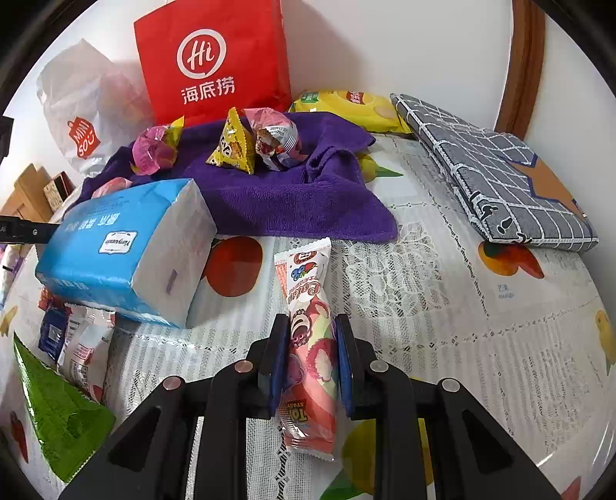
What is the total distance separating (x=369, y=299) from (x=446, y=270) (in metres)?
0.060

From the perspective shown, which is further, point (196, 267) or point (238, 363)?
point (196, 267)

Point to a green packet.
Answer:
(61, 415)

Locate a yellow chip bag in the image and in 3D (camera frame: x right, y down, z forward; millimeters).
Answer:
(346, 108), at (50, -228, 296)

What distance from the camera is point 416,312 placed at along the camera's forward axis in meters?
0.127

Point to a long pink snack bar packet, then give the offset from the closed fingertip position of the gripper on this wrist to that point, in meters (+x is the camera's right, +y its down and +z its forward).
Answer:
(308, 292), offset (-0.003, -0.022, -0.014)

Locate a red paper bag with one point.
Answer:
(211,62)

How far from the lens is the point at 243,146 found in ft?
0.666

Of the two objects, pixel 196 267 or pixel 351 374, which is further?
pixel 196 267

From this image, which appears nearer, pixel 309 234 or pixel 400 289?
pixel 400 289

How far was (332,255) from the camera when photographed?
15.9 cm

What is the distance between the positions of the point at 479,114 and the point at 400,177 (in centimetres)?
37.2

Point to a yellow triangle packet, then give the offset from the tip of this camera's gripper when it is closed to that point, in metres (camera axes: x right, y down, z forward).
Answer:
(232, 148), offset (-0.081, -0.150, 0.079)

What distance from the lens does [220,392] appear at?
6.2 cm

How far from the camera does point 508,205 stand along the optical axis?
154mm

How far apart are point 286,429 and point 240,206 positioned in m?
0.137

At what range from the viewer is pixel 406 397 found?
60mm

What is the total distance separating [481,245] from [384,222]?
85mm

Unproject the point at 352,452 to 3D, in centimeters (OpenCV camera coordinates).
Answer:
(1.8, 8.8, 8.3)

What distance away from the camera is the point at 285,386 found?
91mm

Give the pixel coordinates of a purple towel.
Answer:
(292, 208)

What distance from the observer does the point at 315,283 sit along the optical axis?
11.8 centimetres

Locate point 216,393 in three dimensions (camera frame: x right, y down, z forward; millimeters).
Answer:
(-30, 41, 61)
